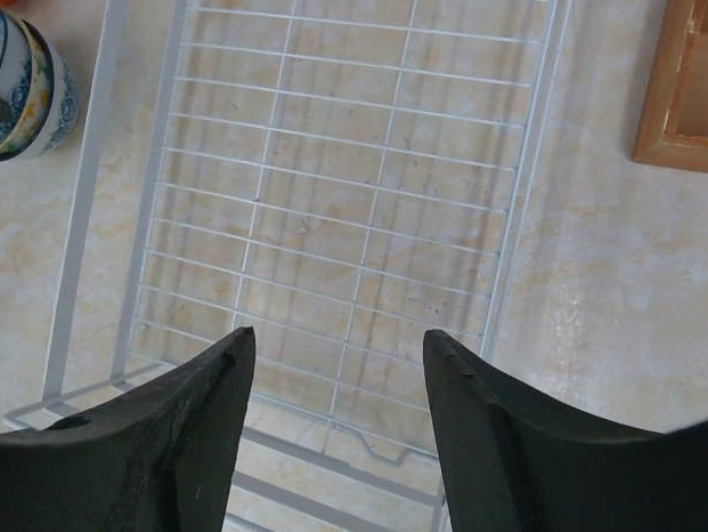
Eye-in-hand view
Prompt: Need to know the nearer one: the spot at (x=613, y=129) or the spot at (x=289, y=273).
Response: The spot at (x=613, y=129)

Prompt: distance from camera to the spot at (x=542, y=516) in mm? No need to be exact. Say it as you would aloud.
Response: Sixty-four millimetres

Prompt: what is distance of the spot at (x=688, y=26) to the camera
Use mm. No need to be exact. Say it as you would aloud.
Response: Two hundred fifty millimetres

